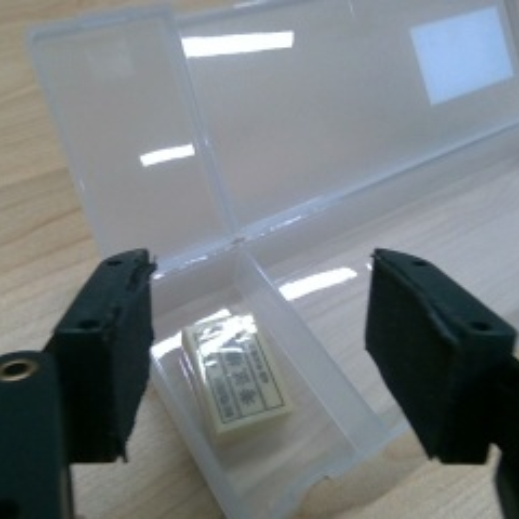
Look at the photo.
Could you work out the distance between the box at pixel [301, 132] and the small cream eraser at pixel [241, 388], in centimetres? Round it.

9 cm

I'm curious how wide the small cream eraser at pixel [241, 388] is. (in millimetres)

25 mm

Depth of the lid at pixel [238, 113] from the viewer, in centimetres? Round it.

15 cm

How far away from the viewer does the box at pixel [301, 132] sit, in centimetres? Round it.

16 cm

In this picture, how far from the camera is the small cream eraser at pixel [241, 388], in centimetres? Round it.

14 cm

